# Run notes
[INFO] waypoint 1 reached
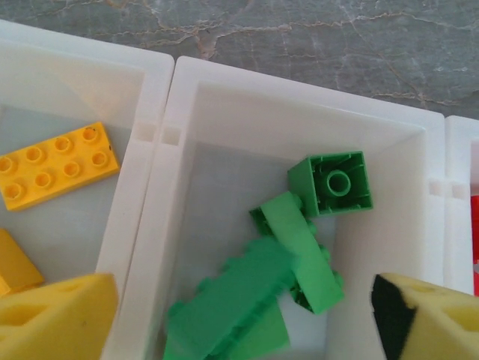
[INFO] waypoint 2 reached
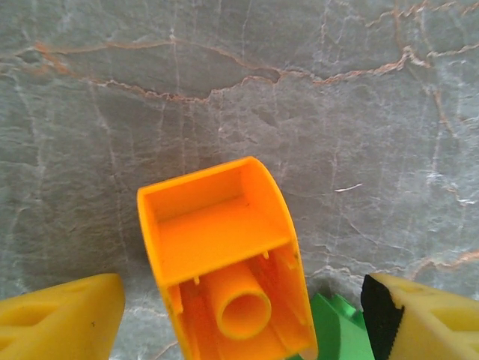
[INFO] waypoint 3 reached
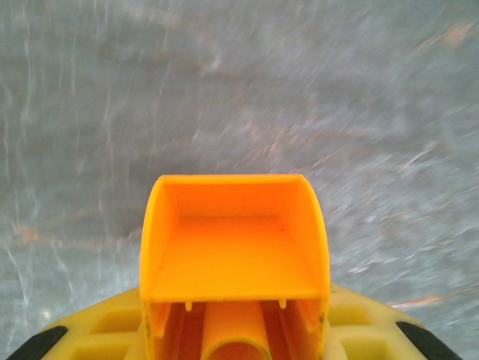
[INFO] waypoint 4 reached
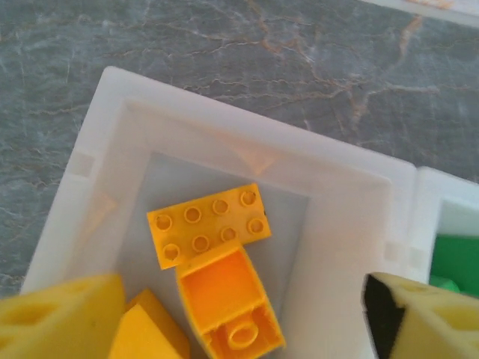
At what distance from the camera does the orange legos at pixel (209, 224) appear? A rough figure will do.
16 centimeters.
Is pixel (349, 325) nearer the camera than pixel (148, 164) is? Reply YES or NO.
YES.
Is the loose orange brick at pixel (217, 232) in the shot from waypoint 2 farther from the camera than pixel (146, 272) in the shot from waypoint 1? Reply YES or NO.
NO.
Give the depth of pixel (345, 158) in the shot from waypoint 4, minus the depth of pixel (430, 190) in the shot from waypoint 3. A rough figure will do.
-7 centimeters.
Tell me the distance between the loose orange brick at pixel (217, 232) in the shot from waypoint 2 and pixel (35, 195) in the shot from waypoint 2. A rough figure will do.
6 centimeters.
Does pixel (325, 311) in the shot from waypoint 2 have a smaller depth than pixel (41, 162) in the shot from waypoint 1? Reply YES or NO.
YES.
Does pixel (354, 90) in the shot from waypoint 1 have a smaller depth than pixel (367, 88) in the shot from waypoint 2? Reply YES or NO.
NO.
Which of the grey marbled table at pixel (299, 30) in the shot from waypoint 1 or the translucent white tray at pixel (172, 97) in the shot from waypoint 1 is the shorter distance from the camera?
The translucent white tray.
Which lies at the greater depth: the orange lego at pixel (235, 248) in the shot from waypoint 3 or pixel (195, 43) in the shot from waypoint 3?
Pixel (195, 43) in the shot from waypoint 3.
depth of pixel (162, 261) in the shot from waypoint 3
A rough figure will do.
6 centimeters.
